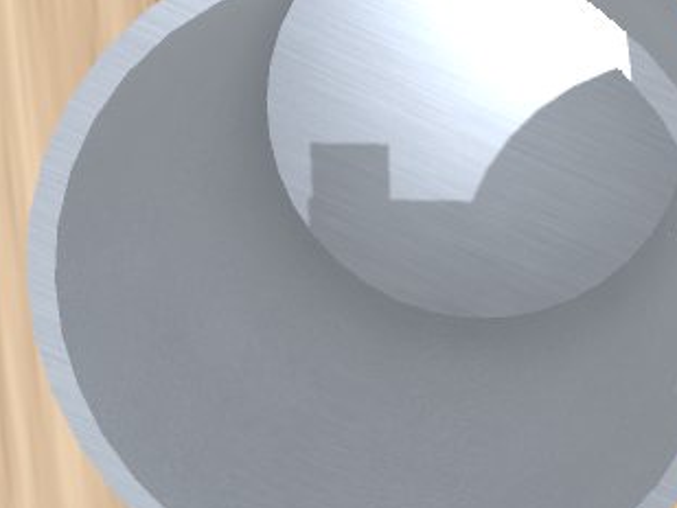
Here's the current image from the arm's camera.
Along the camera's viewing axis, the mug seen at column 432, row 268 is 25.9 cm out.
Seen from the camera, the surface at column 647, row 366 lies at a depth of 19.5 cm.
The surface at column 150, row 42 sits 15.6 cm from the camera.
